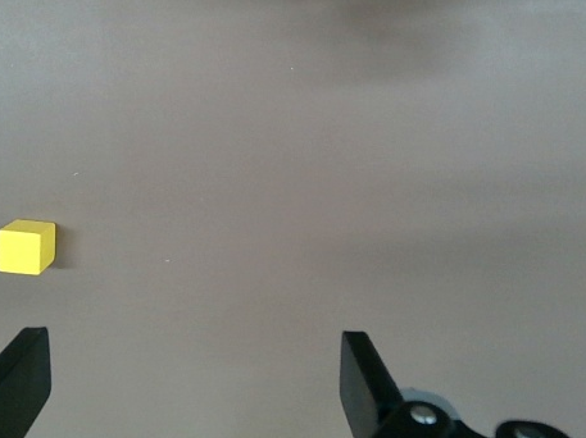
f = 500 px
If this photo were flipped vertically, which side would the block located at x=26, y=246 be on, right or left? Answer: Left.
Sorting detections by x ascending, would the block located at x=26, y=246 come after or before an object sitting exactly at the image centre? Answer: Before.
